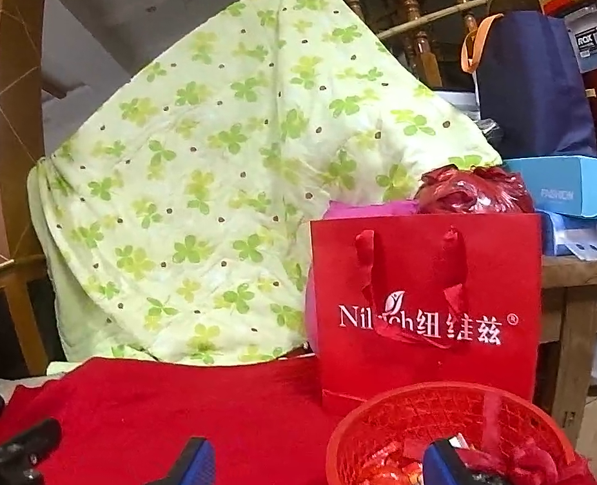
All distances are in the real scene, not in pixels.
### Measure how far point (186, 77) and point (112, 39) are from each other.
roughly 2.69 m

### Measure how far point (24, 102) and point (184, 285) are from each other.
roughly 1.03 m

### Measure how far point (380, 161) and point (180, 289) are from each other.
roughly 0.73 m

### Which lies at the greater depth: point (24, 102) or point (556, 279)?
point (24, 102)

